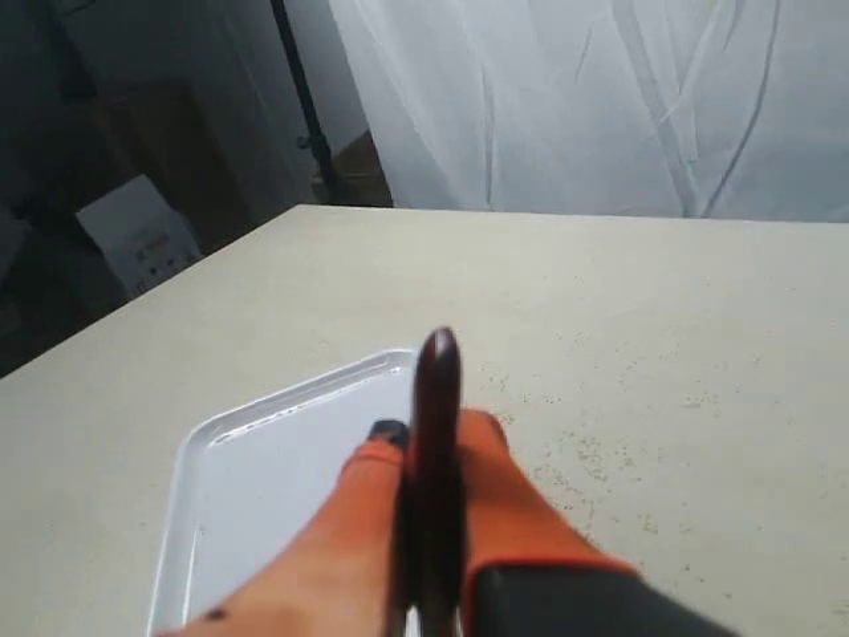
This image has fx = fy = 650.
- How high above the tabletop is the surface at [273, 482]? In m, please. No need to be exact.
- 0.00 meters
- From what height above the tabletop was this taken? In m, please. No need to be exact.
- 0.27 meters
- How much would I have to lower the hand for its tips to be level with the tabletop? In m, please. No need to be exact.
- 0.19 meters
